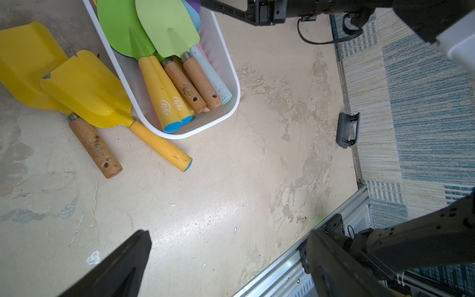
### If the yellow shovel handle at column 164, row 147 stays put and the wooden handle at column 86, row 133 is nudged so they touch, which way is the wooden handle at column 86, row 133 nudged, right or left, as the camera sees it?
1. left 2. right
2.

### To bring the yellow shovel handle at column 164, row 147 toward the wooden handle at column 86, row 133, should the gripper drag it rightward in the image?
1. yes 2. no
2.

